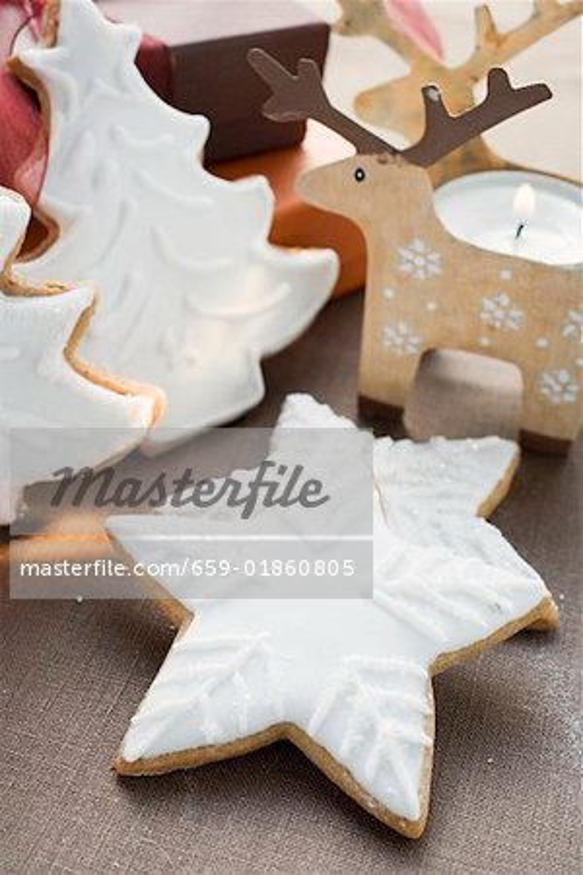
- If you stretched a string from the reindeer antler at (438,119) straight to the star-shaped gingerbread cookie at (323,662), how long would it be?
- ~120 millimetres
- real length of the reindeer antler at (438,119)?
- ~60 millimetres
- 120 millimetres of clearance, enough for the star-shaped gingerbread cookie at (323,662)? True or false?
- true
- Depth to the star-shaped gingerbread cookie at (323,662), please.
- ~366 millimetres
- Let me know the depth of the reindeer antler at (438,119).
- ~398 millimetres
